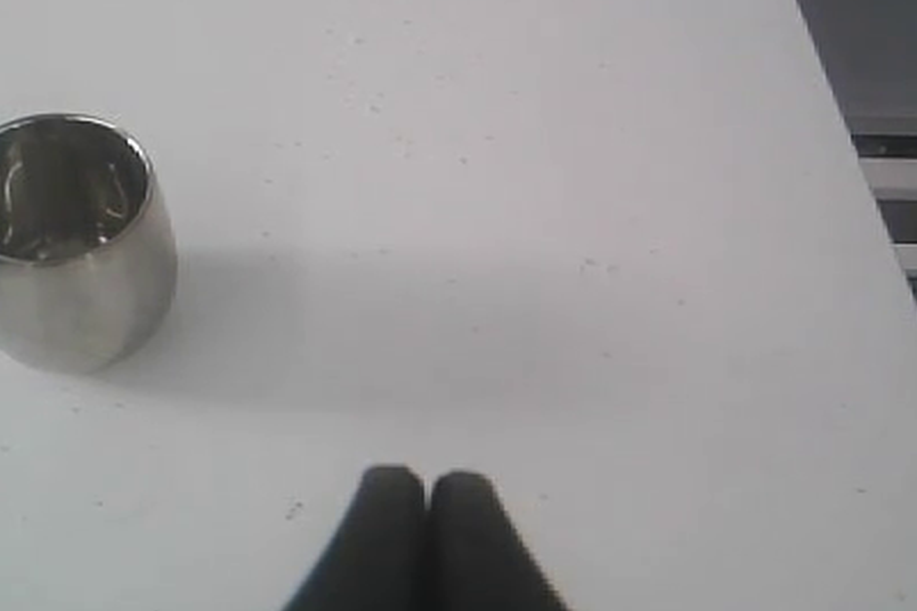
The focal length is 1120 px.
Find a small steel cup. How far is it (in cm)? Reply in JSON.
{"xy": [53, 201], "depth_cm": 41.6}
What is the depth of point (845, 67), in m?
1.265
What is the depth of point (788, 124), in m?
0.537
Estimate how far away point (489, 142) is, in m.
0.513
